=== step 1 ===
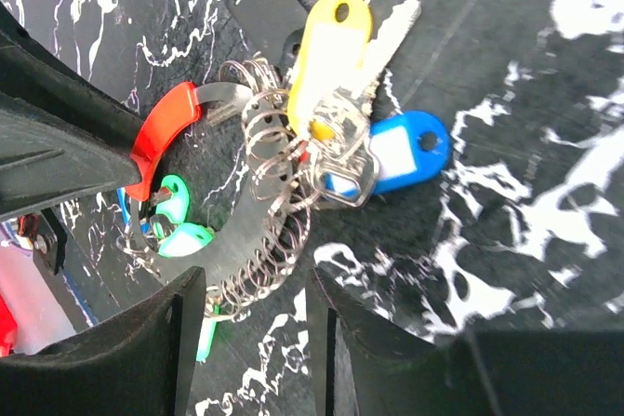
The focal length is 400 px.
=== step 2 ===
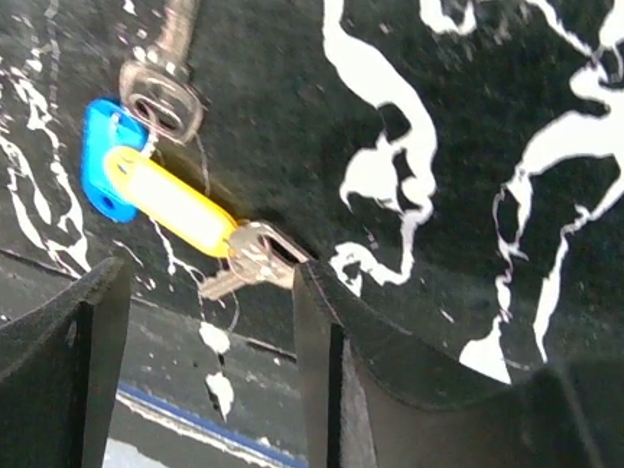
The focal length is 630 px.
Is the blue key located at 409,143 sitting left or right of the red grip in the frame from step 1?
right
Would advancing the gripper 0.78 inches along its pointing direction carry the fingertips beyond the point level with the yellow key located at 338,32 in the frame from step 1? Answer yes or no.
No
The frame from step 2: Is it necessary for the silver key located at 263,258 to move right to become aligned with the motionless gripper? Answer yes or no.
No
